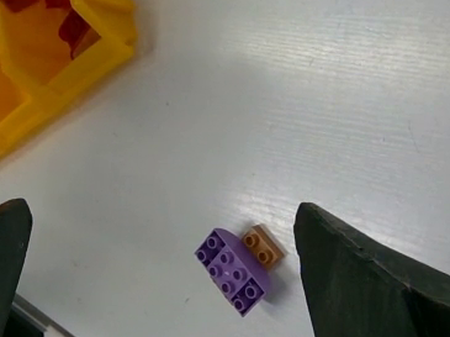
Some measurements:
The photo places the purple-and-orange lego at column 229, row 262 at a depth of 37.1 cm.
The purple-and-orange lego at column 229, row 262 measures 3.6 cm across.
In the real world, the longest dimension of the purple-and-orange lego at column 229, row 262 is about 6.1 cm.
